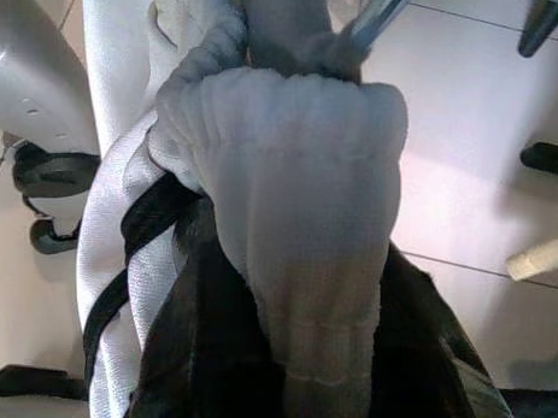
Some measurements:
1. Estimate the camera's range to the point at column 12, row 329.
71.6cm
2. Is the point at column 0, row 47 less than 40cm away from where the picture was taken? (Y/N)
Y
3. Distance of the point at column 300, row 363 from the lens?
6.0cm
4. what depth is the point at column 395, row 316 at
6.3cm
5. Can you tell how far the point at column 241, row 13 is from the camera?
8.7cm
